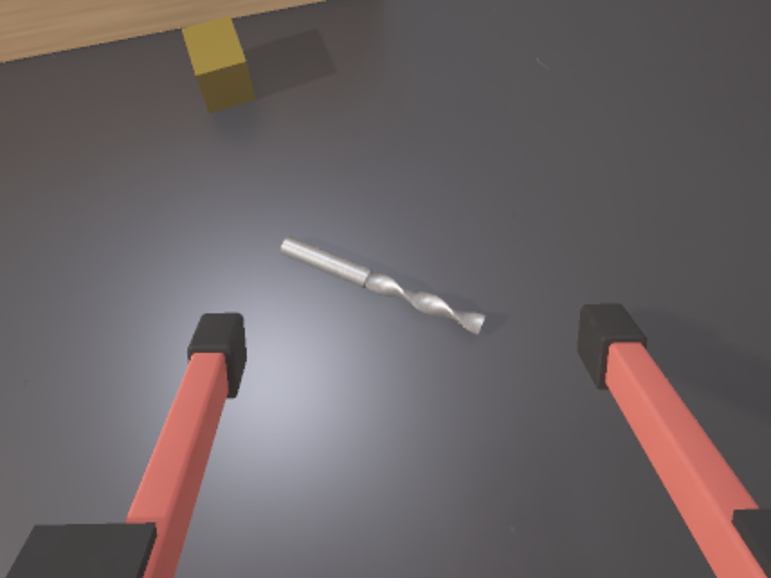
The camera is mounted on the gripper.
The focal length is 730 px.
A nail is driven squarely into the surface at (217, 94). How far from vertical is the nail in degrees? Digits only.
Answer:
90
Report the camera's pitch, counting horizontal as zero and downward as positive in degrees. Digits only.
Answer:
66
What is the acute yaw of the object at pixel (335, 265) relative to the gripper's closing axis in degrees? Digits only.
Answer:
26
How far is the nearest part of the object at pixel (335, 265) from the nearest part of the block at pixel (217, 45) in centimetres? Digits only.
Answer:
6.5
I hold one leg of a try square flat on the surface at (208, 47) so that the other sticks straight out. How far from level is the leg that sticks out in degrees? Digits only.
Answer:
90
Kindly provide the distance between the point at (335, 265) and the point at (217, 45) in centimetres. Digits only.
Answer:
9.6
